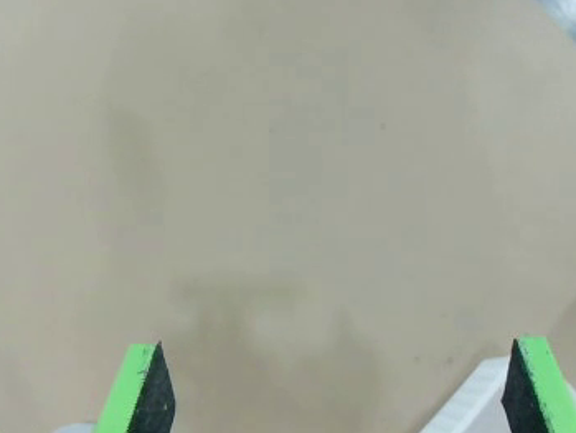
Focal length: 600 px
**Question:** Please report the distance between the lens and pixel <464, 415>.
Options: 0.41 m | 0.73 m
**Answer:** 0.41 m

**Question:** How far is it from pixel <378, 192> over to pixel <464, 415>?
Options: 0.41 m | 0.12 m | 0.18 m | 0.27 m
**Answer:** 0.18 m

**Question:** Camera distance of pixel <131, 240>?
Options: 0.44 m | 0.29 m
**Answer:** 0.44 m

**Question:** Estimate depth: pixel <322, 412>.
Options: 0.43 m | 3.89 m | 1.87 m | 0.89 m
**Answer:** 0.43 m

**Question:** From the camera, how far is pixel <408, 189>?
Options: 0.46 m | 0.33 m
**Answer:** 0.46 m

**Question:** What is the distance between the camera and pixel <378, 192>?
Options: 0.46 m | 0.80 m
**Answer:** 0.46 m

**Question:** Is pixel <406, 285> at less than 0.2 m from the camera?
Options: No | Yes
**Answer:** No

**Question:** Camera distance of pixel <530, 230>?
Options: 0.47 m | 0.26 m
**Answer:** 0.47 m

